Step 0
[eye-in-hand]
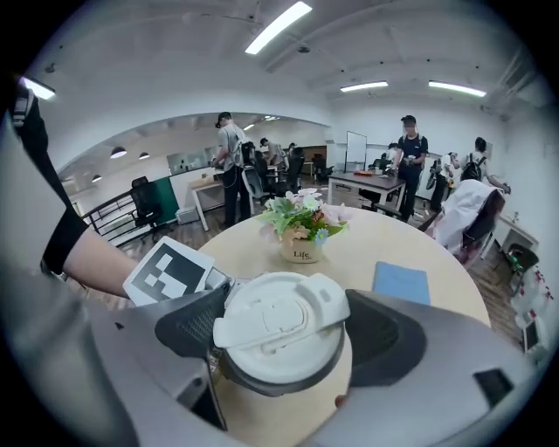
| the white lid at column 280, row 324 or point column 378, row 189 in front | the white lid at column 280, row 324 |
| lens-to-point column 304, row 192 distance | 0.33m |
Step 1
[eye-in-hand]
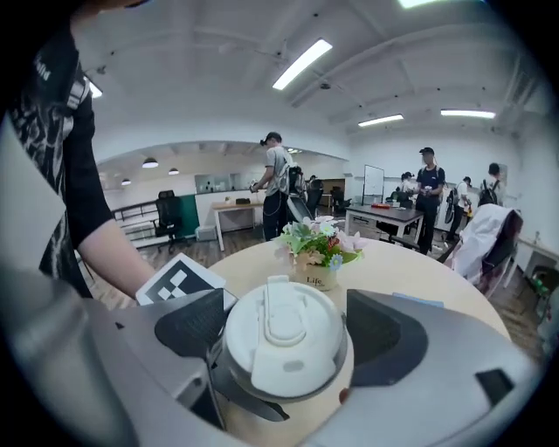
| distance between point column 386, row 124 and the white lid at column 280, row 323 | 5.55m |
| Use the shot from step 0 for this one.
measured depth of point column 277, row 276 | 0.10m |
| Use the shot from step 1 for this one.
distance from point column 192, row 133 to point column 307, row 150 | 3.17m |
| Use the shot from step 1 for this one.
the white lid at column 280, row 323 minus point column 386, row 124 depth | -2.91m |
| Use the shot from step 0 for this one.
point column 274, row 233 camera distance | 0.33m |
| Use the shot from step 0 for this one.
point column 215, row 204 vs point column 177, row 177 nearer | point column 177, row 177 |
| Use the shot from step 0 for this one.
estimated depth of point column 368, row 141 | 3.55m |
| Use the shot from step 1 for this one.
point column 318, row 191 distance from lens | 2.19m |
